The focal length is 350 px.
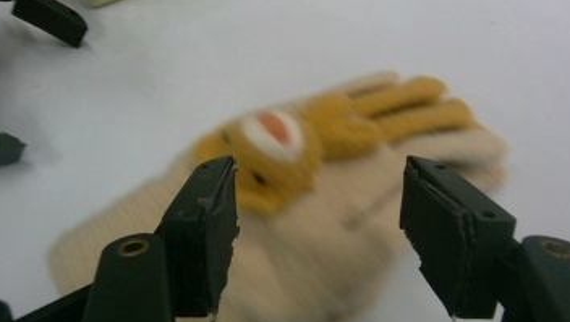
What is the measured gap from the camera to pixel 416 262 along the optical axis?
159mm

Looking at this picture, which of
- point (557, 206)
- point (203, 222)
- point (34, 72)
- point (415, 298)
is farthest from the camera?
point (34, 72)

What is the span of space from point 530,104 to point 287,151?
6.31 inches

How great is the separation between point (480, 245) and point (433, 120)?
0.441 feet

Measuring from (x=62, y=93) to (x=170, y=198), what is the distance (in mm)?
110

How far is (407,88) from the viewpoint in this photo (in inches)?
7.96

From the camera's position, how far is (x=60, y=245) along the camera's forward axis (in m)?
0.169

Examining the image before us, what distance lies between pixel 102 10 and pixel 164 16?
48mm

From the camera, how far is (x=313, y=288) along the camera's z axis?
0.146m

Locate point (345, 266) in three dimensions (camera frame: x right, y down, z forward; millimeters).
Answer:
(26, 45, 149)

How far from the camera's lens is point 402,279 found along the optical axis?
0.509 feet

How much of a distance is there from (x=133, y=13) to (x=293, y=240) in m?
0.215

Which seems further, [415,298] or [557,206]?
[557,206]

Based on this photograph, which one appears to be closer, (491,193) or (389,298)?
(389,298)

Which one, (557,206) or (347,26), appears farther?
(347,26)

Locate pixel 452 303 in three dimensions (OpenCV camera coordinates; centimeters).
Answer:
(3.6, 3.0, 7.4)

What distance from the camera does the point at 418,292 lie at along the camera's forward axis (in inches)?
5.98

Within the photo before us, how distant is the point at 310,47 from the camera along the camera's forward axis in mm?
239

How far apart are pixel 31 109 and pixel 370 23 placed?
8.98 inches

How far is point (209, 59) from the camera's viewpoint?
0.772 feet

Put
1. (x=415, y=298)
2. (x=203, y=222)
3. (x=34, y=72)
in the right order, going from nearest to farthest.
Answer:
(x=203, y=222) → (x=415, y=298) → (x=34, y=72)

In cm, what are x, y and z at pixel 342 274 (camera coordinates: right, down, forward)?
(2.4, 4.8, 14.8)

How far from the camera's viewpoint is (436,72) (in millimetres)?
226
